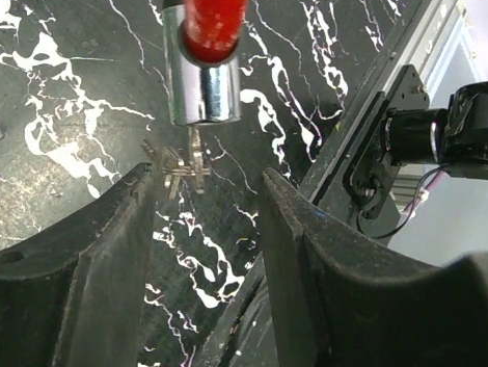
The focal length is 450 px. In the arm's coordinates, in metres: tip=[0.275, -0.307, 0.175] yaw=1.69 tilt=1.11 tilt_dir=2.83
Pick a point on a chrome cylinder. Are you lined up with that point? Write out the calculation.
Chrome cylinder: pixel (202, 85)
Where the gripper would land, going straight down: (36, 165)
Offset right in the image: about -0.008 m (as if seen from straight overhead; perspective puts the point's pixel right of the landing spot)
Offset up in the image: about 0.028 m
Image right, in the arm's axes = (cos(yaw), sin(yaw)) = (cos(1.69), sin(1.69)) = (-0.119, 0.993)
Image up, in the arm's axes = (-sin(yaw), cos(yaw)) = (-0.993, -0.119)
Move = offset right * image right + offset up * image up = -0.008 * (-0.119, 0.993) + 0.028 * (-0.993, -0.119) = (-0.027, -0.011) m
Goal = tip + move = (0.275, -0.307) + (-0.027, -0.011) = (0.248, -0.318) m
Distance to move = sqrt((-0.027)^2 + (-0.011)^2) = 0.029 m
Lined up (within 0.02 m)? 0.029 >= 0.02, so no
